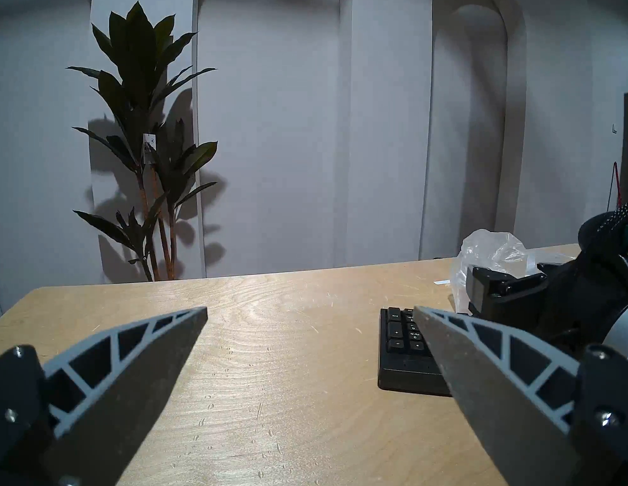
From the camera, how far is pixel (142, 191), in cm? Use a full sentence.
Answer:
In this image, the depth of pixel (142, 191) is roughly 131.4cm.
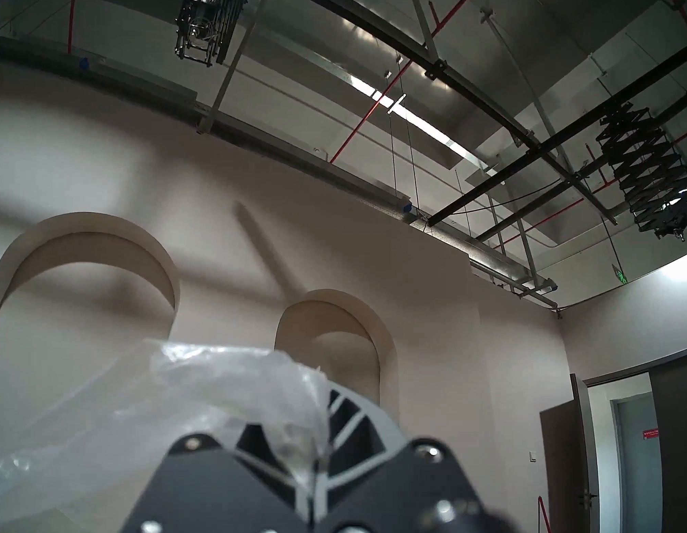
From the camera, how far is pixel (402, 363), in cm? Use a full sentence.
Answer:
In this image, the depth of pixel (402, 363) is roughly 198.8cm.
